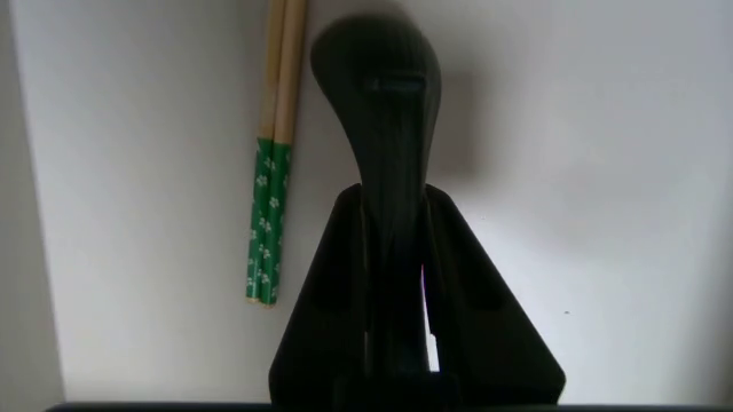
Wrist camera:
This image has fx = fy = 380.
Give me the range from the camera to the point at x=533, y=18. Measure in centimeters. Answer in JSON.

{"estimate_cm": 15.1}

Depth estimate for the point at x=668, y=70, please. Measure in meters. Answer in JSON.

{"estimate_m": 0.155}

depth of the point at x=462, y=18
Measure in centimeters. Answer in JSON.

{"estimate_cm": 15.1}

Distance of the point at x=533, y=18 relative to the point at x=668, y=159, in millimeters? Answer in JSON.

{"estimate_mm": 89}

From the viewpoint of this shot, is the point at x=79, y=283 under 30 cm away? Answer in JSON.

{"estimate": true}

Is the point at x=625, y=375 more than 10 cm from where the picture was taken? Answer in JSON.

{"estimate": true}

